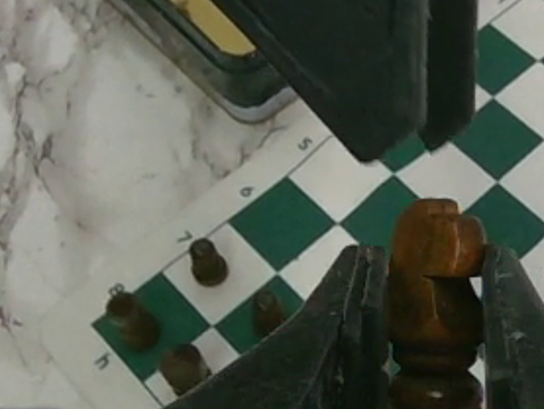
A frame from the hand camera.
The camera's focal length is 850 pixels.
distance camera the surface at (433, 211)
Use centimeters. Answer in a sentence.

The depth of the surface at (433, 211) is 14.4 centimeters.

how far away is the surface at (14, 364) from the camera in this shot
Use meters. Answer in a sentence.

In this image, the depth of the surface at (14, 364) is roughly 0.401 meters.

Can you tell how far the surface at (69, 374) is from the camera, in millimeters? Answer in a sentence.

The camera is separated from the surface at (69, 374) by 394 millimeters.

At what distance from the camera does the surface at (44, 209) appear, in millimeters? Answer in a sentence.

The distance between the lens and the surface at (44, 209) is 437 millimeters.

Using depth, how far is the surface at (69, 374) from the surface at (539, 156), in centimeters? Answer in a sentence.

distance from the surface at (69, 374) to the surface at (539, 156) is roughly 24.0 centimeters

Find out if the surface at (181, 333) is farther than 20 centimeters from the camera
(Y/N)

Y

